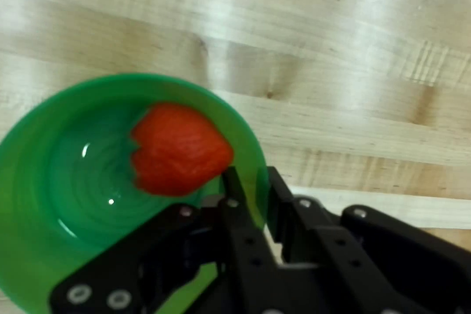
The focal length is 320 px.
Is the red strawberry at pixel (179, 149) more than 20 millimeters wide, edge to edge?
Yes
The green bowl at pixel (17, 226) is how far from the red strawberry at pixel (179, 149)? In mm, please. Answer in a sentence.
The distance from the red strawberry at pixel (179, 149) to the green bowl at pixel (17, 226) is 81 millimeters.
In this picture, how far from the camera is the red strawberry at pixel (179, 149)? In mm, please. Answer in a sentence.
Along the camera's viewing axis, the red strawberry at pixel (179, 149) is 141 millimeters out.
